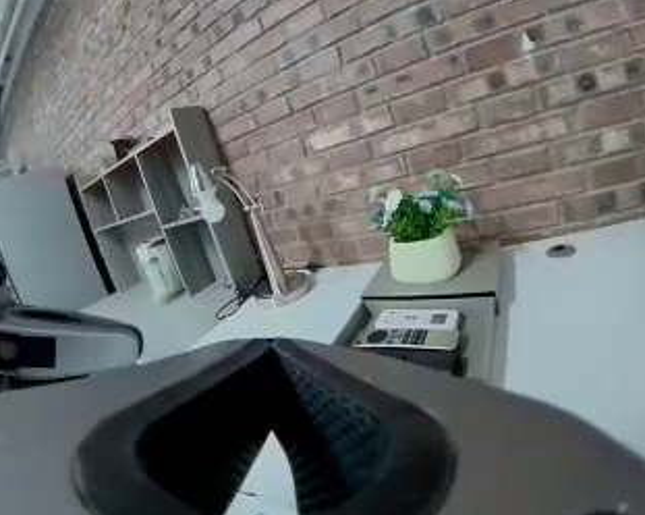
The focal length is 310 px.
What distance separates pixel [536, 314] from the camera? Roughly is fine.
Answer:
~46 centimeters
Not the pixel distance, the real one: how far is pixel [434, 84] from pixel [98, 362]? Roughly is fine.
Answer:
~71 centimeters
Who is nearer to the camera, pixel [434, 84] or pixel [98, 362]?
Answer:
pixel [98, 362]
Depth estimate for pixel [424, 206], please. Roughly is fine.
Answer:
~52 centimeters
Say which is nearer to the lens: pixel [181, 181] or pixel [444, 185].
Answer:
pixel [444, 185]
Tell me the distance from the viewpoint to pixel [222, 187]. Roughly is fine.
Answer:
~91 centimeters
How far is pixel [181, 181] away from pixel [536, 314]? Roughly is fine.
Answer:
~107 centimeters
